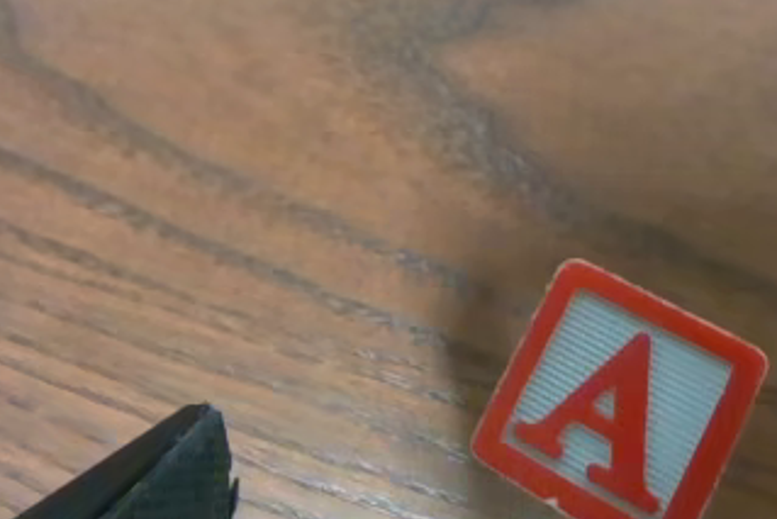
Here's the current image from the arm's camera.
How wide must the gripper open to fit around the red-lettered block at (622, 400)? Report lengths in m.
0.028 m

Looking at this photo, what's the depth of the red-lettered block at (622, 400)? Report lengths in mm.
97 mm

